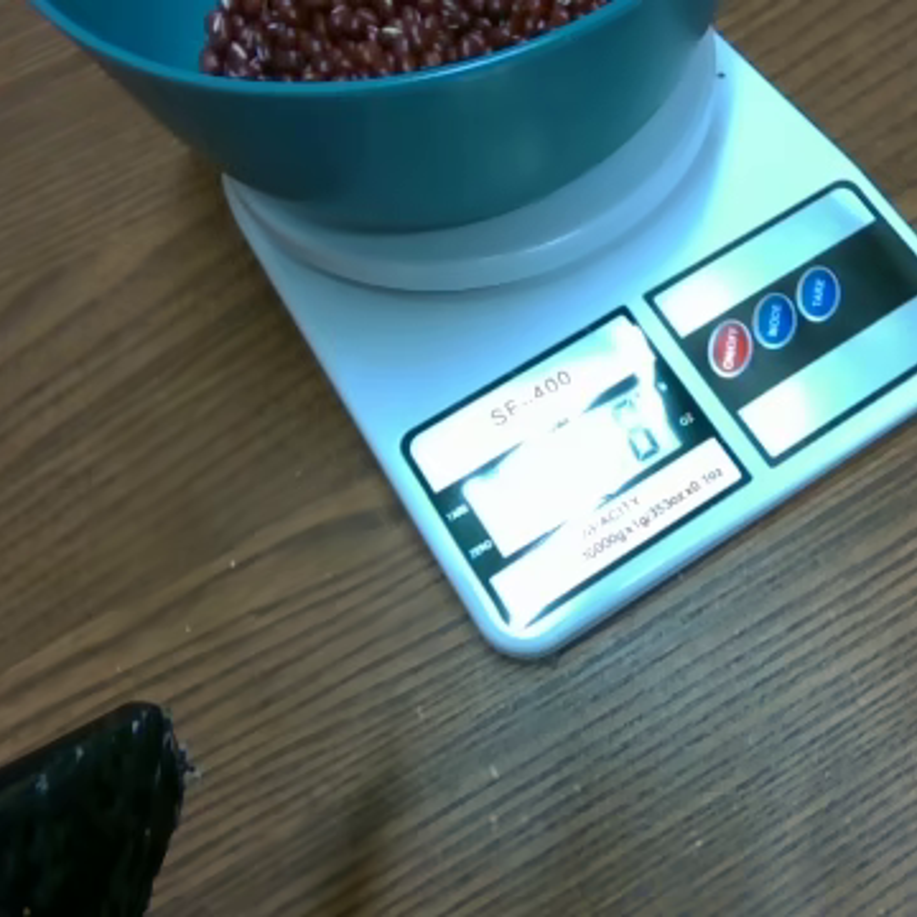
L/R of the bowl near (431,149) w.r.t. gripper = left
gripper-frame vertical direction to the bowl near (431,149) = up
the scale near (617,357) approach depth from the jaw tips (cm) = 13
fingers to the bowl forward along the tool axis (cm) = 10
